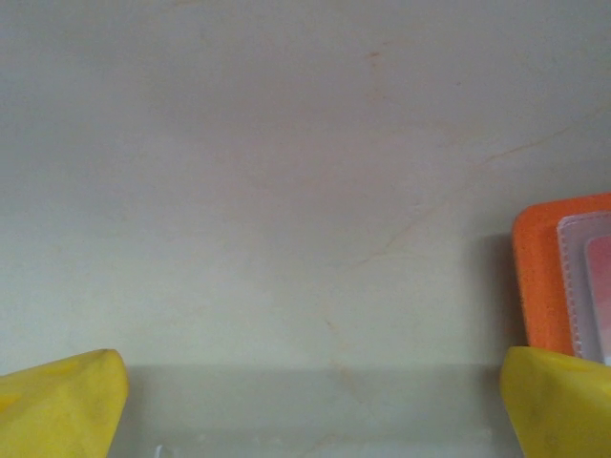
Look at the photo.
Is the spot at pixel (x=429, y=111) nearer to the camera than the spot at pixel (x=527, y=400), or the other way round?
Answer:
Looks like the spot at pixel (x=527, y=400).
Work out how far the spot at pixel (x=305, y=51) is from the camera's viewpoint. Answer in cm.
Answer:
It's about 10.9 centimetres away.
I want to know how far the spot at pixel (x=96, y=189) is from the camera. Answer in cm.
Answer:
It's roughly 10.9 centimetres from the lens.
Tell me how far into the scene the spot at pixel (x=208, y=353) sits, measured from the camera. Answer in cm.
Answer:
Somewhere near 10.8 centimetres.
